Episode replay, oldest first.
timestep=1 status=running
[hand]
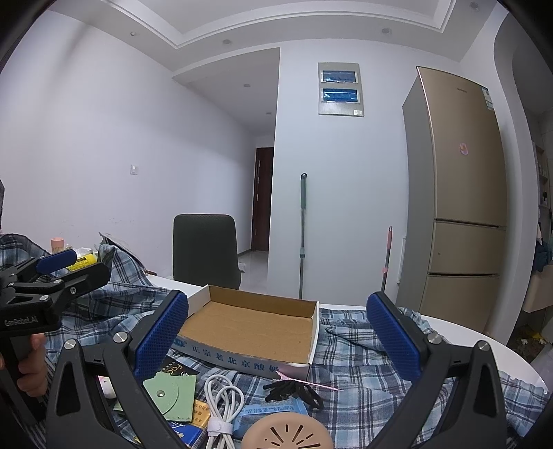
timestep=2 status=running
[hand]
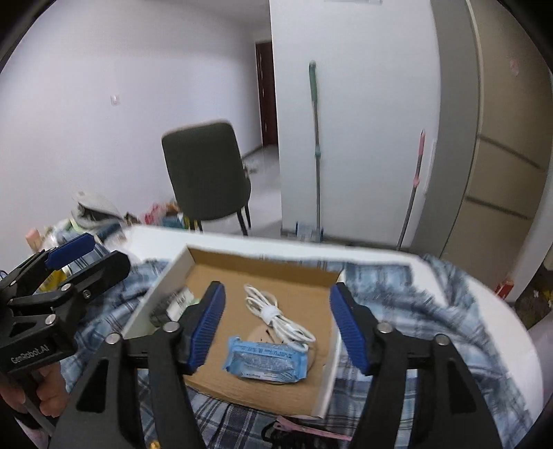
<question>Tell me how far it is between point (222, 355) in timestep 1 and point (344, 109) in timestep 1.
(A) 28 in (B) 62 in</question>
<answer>B</answer>
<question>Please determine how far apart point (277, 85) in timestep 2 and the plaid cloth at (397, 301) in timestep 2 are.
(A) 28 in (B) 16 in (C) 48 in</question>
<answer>C</answer>
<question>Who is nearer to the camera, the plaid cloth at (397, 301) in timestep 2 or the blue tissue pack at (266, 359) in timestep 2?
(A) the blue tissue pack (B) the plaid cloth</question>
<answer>A</answer>
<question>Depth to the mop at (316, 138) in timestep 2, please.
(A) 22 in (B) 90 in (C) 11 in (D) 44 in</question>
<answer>D</answer>
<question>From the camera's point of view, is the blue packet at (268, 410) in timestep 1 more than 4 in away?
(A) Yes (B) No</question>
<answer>A</answer>
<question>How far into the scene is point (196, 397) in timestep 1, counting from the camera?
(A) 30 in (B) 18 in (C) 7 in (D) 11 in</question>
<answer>C</answer>
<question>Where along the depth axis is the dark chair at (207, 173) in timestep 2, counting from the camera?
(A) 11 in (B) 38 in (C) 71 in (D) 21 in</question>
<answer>B</answer>
